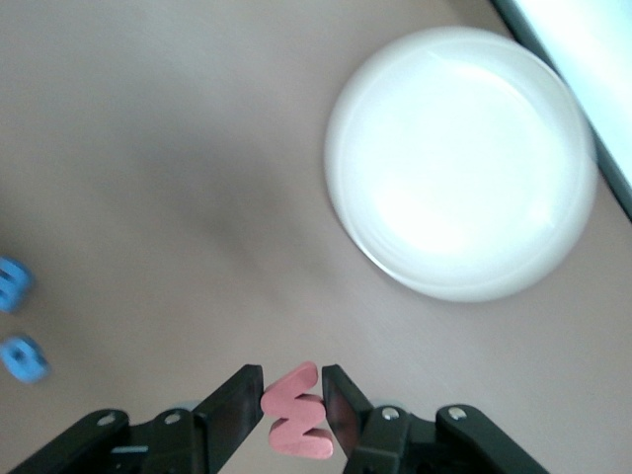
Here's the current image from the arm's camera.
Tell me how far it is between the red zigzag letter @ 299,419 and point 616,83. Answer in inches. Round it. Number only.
14
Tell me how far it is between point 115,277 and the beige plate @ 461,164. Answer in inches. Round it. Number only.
12
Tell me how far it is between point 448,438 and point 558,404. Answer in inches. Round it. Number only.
11
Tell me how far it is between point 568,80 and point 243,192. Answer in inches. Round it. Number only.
11
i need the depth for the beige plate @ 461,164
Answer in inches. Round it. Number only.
12
